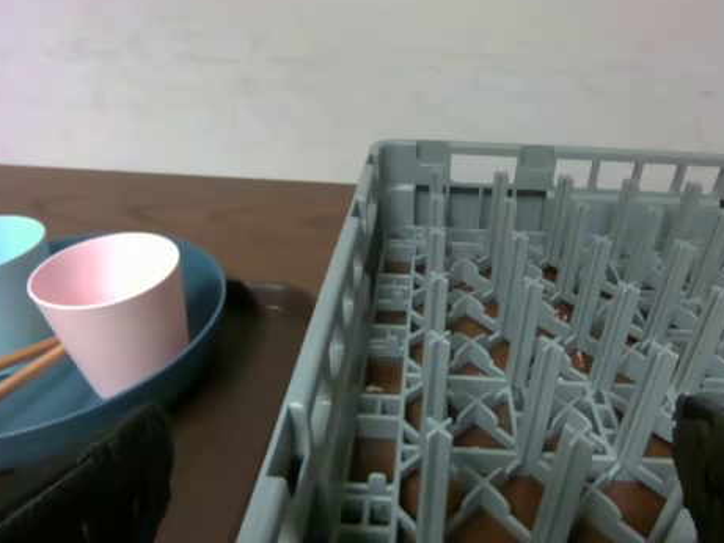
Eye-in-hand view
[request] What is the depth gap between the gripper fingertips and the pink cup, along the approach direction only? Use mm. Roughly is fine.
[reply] In the pointing direction, the distance still to close between the jaws and the pink cup is 150 mm.
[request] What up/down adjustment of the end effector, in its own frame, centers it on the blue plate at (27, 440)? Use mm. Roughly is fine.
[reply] The up/down move of the end effector in its own frame that lines it up with the blue plate at (27, 440) is 105 mm down.
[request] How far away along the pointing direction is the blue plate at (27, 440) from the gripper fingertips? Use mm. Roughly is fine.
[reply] The axial distance from the jaws to the blue plate is 107 mm.
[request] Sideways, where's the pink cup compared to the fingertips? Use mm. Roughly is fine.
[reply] Measured left/right from the fingertips, the pink cup sits 153 mm left.
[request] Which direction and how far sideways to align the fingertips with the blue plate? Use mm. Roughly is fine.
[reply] To be in line with the blue plate, the fingertips should slide 181 mm left.
